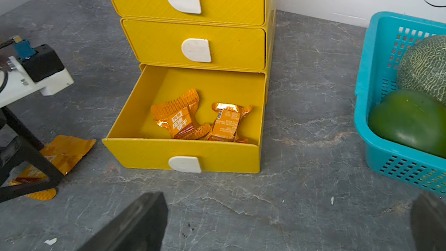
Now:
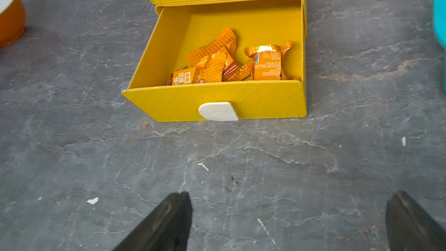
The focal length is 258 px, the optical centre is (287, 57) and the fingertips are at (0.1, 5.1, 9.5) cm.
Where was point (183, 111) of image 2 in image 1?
[152, 161]
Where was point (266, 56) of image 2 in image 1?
[227, 114]
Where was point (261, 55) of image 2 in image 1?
[224, 112]
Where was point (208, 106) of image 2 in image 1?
[178, 159]
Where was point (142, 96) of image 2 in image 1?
[119, 145]
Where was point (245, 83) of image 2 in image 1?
[212, 142]
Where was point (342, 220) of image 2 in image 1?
out of view
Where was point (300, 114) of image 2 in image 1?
[253, 171]
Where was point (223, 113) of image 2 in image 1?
[189, 165]
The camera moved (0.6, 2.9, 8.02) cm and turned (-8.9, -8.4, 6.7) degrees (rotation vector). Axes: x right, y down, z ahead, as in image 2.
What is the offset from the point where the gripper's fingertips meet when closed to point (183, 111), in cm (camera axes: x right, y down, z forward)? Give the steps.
Match in image 1: (152, 161)
Lens distortion: small, but non-square pixels can throw off triangulation
Depth by eye ≈ 28.6 cm
Right of the camera ≈ -11.6 cm
Down from the camera ≈ 5.6 cm
From the fingertips = (right, down, depth) - fingertips = (-11.6, 5.6, 28.6) - (0.1, 5.1, 9.5) = (-11.7, 0.5, 19.1) cm
Would closing now pinch that exact spot? no
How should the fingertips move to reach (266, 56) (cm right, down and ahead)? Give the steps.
Match in image 1: (227, 114)
Lens distortion: small, but non-square pixels can throw off triangulation
Depth by eye ≈ 31.8 cm
Right of the camera = (x - centre x) * depth / focal length = (266 - 287) * 31.8 / 258 = -2.6 cm
Down from the camera = (y - centre y) * depth / focal length = (56 - 57) * 31.8 / 258 = -0.1 cm
From the fingertips = (right, down, depth) - fingertips = (-2.6, -0.1, 31.8) - (0.1, 5.1, 9.5) = (-2.7, -5.2, 22.3) cm
Would closing now pinch that exact spot? no
